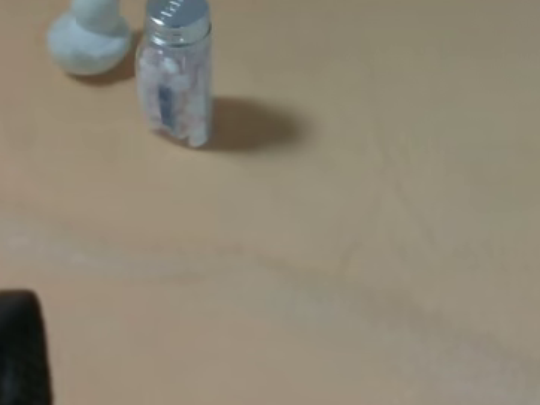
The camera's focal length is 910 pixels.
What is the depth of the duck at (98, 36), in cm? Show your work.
Real size ≈ 4.1 cm
Endpoints: (64, 12), (125, 55)
Size in pixels = √((125 − 64)² + (55 − 12)²) = 75 px
Depth = focal length × real size ÷ size in pixels = 910 × 4.1 ÷ 75 = 49.7 cm
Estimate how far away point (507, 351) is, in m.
0.429
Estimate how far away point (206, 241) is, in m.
0.450
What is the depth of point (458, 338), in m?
0.430
